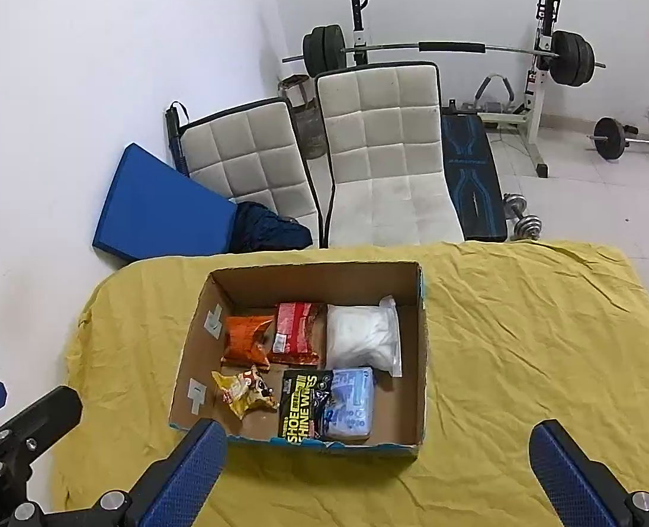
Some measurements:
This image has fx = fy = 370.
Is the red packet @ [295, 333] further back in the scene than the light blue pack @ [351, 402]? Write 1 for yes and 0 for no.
1
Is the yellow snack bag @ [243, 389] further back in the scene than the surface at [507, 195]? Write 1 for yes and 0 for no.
0
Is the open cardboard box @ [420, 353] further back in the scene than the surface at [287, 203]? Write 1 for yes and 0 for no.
0
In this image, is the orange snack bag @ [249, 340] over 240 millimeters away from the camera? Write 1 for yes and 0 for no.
1
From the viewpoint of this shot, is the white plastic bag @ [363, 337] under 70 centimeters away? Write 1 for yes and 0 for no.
1
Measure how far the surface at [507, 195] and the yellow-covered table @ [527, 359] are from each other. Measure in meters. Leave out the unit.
1.278
